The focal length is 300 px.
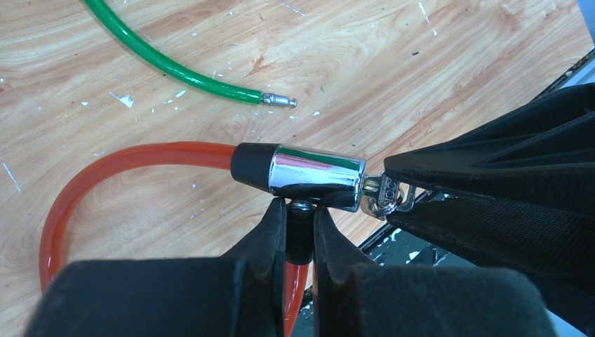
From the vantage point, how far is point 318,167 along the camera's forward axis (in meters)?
0.13

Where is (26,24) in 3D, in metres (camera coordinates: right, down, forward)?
(-0.202, -0.107, 0.219)

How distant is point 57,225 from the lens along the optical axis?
0.20 metres

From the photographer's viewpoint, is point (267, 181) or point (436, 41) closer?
point (267, 181)

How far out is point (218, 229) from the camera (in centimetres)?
26.2

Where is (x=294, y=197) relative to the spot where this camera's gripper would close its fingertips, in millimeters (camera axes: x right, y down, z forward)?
(-3, -7, -16)

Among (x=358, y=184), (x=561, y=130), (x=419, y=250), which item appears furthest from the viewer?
(x=419, y=250)

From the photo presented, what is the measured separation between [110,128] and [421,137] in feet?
1.00

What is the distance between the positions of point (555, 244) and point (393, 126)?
244mm

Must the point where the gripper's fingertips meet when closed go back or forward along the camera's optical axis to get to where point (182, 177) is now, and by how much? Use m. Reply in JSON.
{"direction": "forward", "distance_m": 0.104}

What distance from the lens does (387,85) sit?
329 mm

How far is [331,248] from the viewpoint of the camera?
8.9cm

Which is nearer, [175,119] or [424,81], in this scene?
[175,119]

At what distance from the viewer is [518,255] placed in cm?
9.9

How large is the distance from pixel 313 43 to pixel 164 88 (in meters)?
0.15

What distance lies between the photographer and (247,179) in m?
0.14

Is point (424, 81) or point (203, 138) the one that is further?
point (424, 81)

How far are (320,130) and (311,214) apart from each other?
0.18 m

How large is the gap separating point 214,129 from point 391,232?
0.21m

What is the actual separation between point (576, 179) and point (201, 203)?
0.24m

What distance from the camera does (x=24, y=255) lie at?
214 mm

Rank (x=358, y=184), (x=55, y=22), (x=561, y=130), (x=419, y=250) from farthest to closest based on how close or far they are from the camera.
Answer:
1. (x=419, y=250)
2. (x=55, y=22)
3. (x=358, y=184)
4. (x=561, y=130)

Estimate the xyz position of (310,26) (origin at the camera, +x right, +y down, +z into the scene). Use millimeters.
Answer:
(8, -144, 299)

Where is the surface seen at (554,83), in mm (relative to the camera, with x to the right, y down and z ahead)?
(365, -127, 434)

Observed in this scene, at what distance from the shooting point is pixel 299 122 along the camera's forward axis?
292 millimetres

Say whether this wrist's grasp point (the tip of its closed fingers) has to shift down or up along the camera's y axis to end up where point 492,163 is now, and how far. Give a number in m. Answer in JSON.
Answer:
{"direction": "up", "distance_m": 0.021}

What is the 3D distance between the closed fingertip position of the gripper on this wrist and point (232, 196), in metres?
0.13
